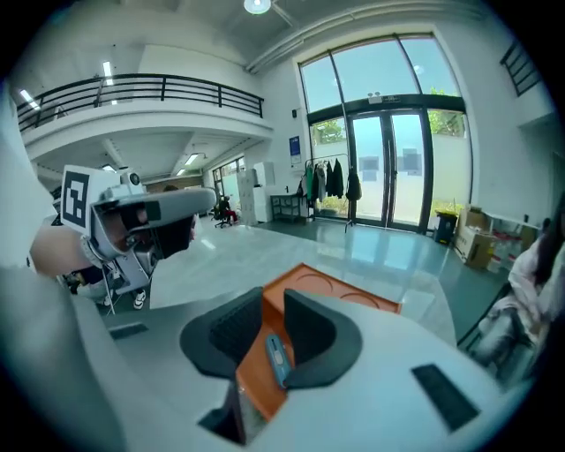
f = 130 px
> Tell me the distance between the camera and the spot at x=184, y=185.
5.53 m
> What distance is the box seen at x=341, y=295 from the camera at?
0.22 m
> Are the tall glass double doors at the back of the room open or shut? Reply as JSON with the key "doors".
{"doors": "shut"}
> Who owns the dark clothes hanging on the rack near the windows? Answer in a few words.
Can't tell from the photo.
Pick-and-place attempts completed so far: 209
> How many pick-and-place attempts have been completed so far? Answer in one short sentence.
So far, 209 pick-and-place attempts have been completed.
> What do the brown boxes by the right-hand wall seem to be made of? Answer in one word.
Cardboard
